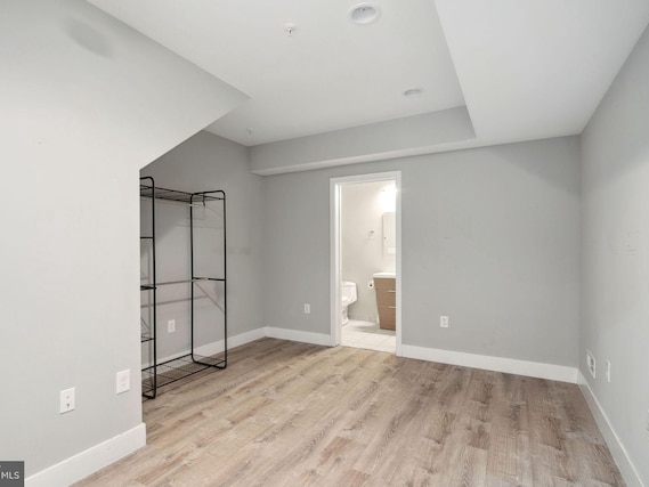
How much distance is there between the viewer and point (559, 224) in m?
3.32

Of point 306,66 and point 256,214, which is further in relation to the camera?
point 256,214

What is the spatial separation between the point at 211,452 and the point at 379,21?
8.57 feet

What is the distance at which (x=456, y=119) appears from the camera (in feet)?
11.1

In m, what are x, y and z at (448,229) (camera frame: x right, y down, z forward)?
(1.23, -0.14, 3.77)

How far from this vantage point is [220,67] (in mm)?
2531

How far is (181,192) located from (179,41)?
1.41m

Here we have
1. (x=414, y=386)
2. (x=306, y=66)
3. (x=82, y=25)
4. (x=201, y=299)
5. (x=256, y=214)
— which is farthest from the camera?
(x=256, y=214)

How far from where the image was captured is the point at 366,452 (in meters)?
2.18

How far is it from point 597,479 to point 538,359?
155 centimetres

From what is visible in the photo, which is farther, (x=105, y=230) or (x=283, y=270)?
(x=283, y=270)

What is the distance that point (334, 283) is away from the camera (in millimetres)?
4395

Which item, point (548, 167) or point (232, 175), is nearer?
point (548, 167)

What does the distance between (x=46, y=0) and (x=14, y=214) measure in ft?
3.35

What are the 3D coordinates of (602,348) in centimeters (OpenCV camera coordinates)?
(177, 67, 246)

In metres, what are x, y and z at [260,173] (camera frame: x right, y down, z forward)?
(-0.80, -0.87, 4.65)

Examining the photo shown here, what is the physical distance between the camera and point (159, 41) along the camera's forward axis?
87.0 inches

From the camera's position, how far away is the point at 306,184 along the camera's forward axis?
4.53 metres

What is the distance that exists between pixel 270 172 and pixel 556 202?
118 inches

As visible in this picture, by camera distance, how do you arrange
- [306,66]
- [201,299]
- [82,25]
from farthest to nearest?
1. [201,299]
2. [306,66]
3. [82,25]

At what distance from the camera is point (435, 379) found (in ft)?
11.0

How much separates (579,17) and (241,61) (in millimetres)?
1850

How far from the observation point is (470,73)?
2105 mm
